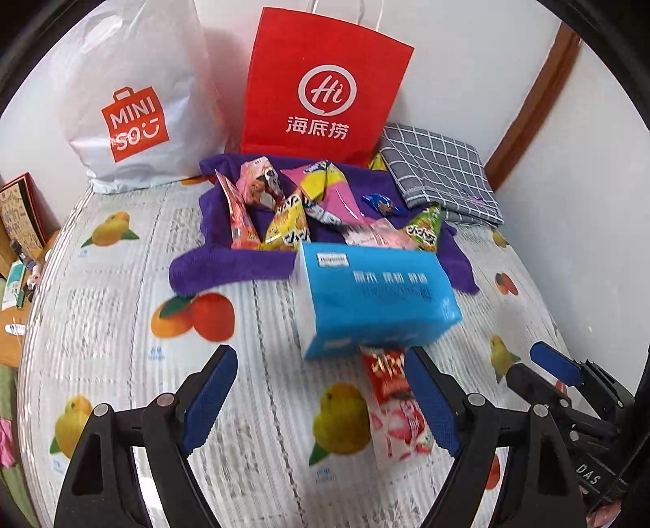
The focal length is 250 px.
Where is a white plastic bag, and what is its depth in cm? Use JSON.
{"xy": [141, 116], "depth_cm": 20.2}
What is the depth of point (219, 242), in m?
0.226
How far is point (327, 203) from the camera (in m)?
0.253
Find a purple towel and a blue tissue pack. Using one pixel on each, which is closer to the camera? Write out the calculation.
Purple towel: at (213, 265), depth ≈ 21.3 cm
Blue tissue pack: at (355, 295), depth ≈ 19.3 cm
Compare the depths: 19.3 < 21.3
Closer: blue tissue pack
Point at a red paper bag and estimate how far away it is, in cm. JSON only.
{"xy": [323, 77], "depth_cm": 25.8}
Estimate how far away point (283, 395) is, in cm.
18.9
